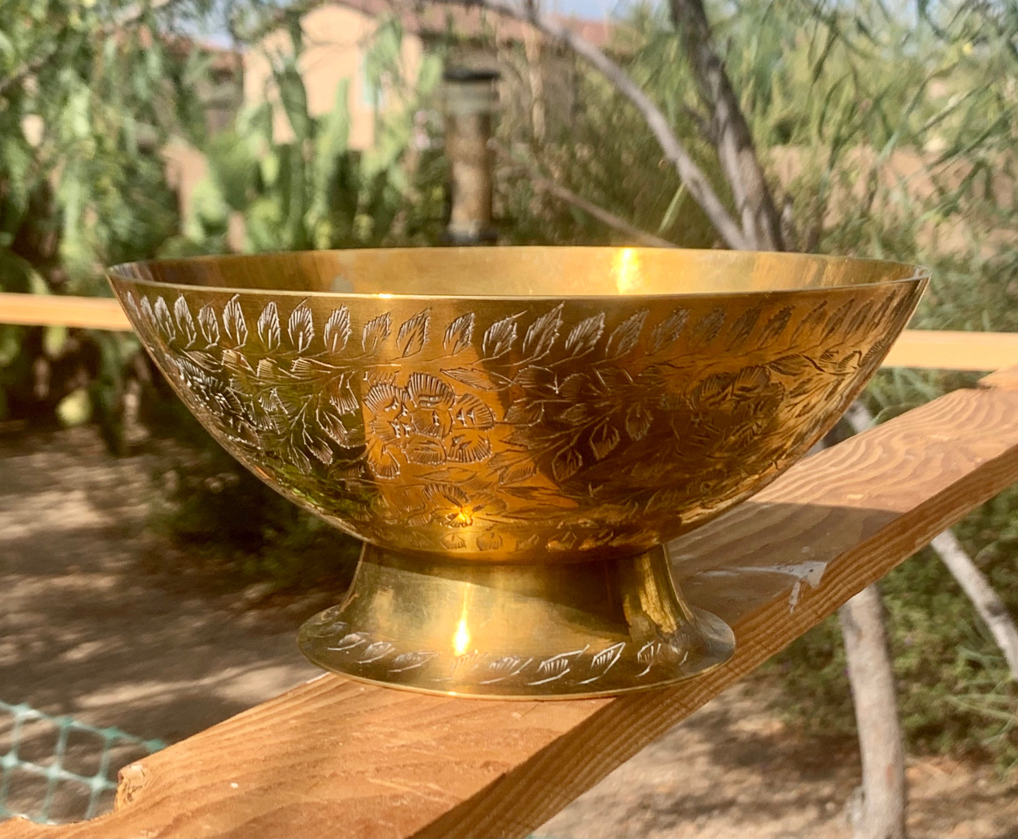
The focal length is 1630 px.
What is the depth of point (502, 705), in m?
0.47
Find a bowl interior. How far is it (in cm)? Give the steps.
Pixel: (520, 272)
Edges: (111, 272), (911, 272)
Apparent size = 911 - 111 = 800 px
True size ≈ 28.8 cm
Depth = focal length · true size / apparent size = 1630 · 28.8 / 800 = 58.7 cm
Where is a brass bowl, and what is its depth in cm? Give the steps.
Pixel: (518, 431)
Edges: (213, 431), (836, 418)
Apparent size = √((836 - 213)² + (431 - 418)²) = 623 px
True size ≈ 17.1 cm
Depth = focal length · true size / apparent size = 1630 · 17.1 / 623 = 44.7 cm
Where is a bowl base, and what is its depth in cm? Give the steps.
Pixel: (515, 627)
Edges: (301, 627), (729, 630)
Apparent size = √((729 - 301)² + (630 - 627)²) = 428 px
True size ≈ 12.6 cm
Depth = focal length · true size / apparent size = 1630 · 12.6 / 428 = 48.0 cm
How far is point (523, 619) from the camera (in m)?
0.47
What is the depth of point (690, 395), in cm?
42.8
